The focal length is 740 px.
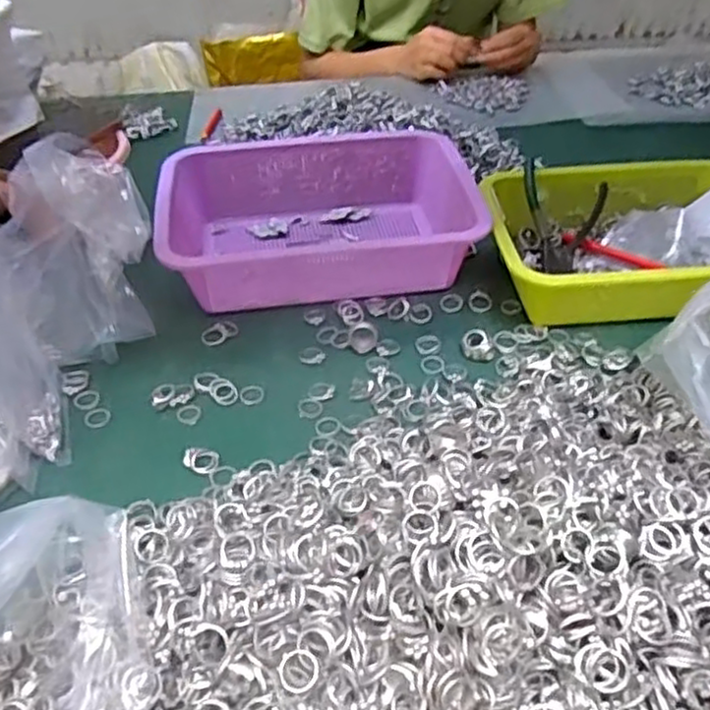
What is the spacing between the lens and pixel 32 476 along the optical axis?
53.4 cm

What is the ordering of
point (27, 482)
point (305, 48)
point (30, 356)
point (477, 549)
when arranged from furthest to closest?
point (305, 48)
point (30, 356)
point (27, 482)
point (477, 549)

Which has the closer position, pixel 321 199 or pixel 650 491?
pixel 650 491

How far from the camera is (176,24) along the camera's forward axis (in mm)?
1815

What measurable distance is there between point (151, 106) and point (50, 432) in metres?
0.604

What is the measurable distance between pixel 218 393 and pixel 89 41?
155.2 centimetres

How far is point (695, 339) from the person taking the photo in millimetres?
454

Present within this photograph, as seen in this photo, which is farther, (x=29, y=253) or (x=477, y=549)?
(x=29, y=253)

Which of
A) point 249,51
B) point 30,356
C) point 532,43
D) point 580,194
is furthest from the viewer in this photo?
point 249,51

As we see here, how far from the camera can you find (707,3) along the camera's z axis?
6.578 ft

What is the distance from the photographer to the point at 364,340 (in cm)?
63.9

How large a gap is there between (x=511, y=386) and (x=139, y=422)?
299 millimetres

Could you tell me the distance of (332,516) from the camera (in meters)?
0.451

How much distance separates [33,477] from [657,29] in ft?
6.847

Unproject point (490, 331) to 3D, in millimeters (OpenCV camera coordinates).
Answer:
(121, -21, 660)

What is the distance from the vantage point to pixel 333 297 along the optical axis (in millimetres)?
706

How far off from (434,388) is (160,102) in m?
0.665

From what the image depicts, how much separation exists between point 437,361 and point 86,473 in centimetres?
29.5

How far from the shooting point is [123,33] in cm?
183.5

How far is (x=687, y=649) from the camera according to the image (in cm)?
38.0

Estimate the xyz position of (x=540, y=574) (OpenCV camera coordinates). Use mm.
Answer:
(101, 119, 400)

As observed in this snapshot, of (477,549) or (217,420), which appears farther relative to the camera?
(217,420)

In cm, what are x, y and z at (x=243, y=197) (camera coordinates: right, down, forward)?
(-13.3, -18.8, 87.7)
